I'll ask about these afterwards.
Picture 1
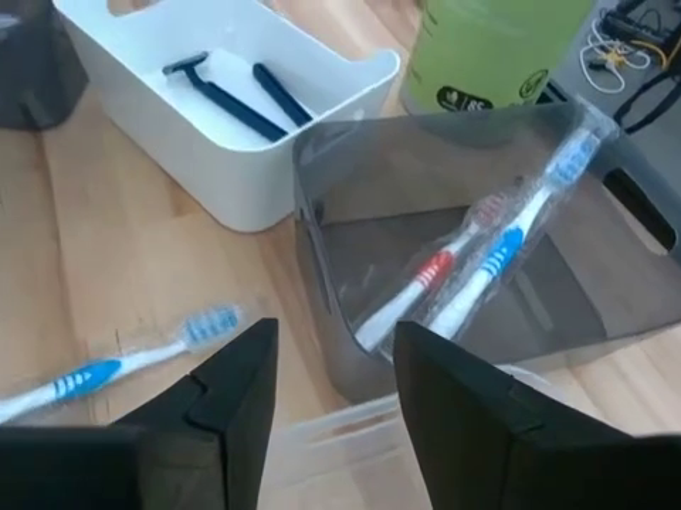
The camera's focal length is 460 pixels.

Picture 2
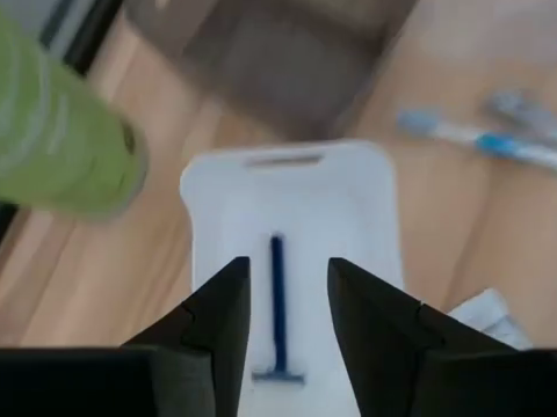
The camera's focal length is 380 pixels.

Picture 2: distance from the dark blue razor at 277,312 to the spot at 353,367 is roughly 20.9cm
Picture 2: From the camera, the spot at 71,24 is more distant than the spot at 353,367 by 28.2cm.
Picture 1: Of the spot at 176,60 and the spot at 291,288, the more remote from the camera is the spot at 176,60.
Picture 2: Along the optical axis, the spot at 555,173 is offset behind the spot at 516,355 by 25.6cm.
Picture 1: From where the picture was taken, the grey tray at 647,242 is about 27.5cm away.
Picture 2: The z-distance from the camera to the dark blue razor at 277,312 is 29.1cm.
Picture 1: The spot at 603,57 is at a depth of 211.5cm.
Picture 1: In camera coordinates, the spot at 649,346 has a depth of 29.2cm.
